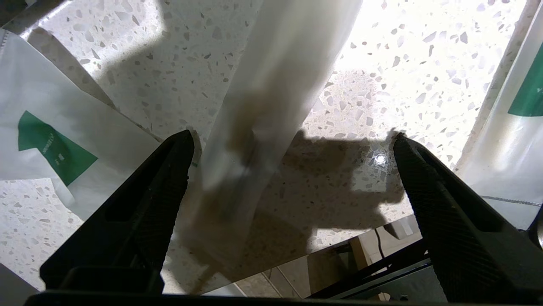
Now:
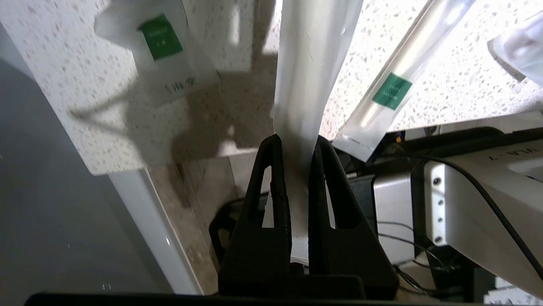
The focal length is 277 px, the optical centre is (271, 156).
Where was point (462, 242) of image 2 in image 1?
out of view
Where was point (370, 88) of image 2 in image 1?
[493, 89]
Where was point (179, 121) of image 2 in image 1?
[170, 245]
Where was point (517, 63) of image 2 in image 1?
out of view
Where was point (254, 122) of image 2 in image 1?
[283, 216]
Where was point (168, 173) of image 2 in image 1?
hidden
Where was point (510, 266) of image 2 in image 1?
out of view
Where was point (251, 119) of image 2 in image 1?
[276, 212]
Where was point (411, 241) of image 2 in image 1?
out of view
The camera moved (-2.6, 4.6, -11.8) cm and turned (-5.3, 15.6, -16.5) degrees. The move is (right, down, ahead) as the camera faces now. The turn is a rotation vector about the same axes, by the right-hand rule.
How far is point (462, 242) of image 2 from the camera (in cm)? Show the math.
Same point in image 1: out of view, so can't triangulate
Depth ≈ 37.2 cm
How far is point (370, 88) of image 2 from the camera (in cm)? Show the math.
Same point in image 1: (493, 89)
Lens distortion: small
Corrected for the turn = (493, 89) rotated by (5.3, -15.6, 16.5) degrees = (403, 122)
Shift in y = 122 - 88 = 34 px
Pixels from centre = 122 - 156 = -34 px
Depth = (focal length · move down - pixels from centre · move ahead) / shift = (277 · 4.6 - (-34) · (-11.8)) / 34 = (1274.2 - 401.2) / 34 = 873 / 34 = 25.7 cm
